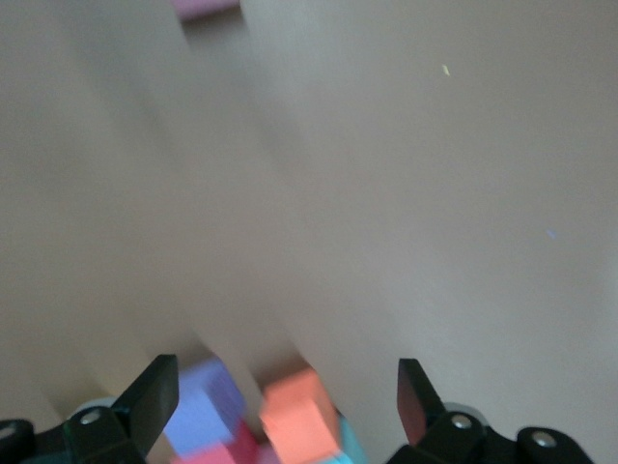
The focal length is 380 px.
**Question:** If you push the pink block located at column 241, row 444 sideways from its right side, as seen from the camera, does it move toward the gripper or away from the gripper?
**Answer:** away from the gripper

**Question:** Filling the blank in 'the cube located at column 205, row 420 is to the ___ of the orange block located at column 299, row 418', which word makes it false, left or right?
**Answer:** right

**Question:** If the camera pans left, will the cube located at column 205, row 420 drift toward the middle of the frame?
**Answer:** yes

